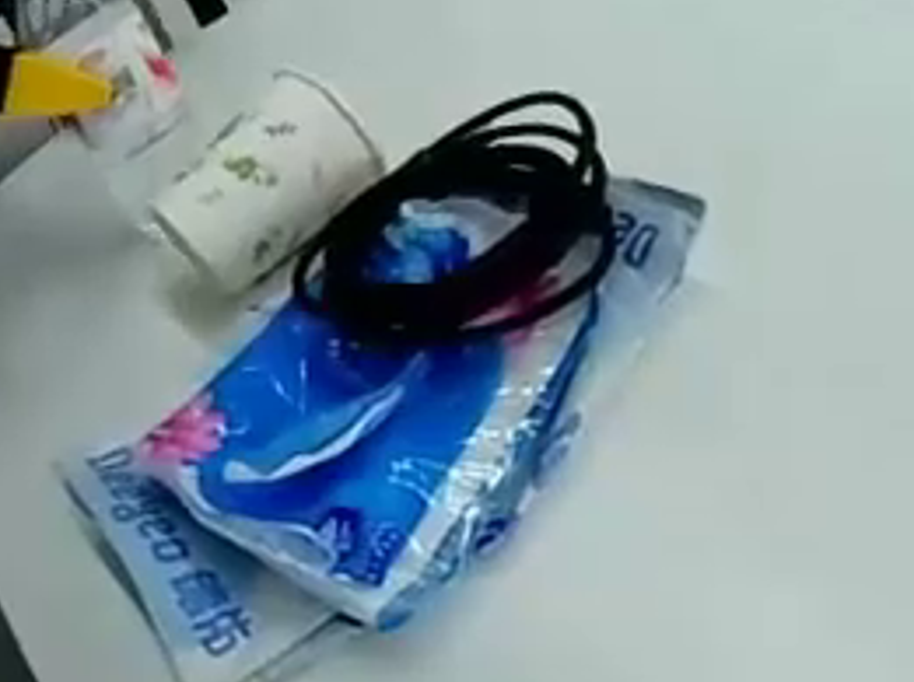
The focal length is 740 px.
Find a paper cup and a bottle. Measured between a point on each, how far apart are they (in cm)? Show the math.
Paper cup: pixel (295, 159), depth ≈ 27.2 cm
Bottle: pixel (78, 12), depth ≈ 26.4 cm
Gap in the image plane ≈ 12.6 cm
Depth gap = 27.2 − 26.4 = 0.8 cm
Distance = √(gap in the image plane² + depth gap²) = √(12.6² + 0.8²) = 12.6 cm
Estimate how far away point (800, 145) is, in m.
0.263
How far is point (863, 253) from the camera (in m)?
0.221
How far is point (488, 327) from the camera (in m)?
0.214
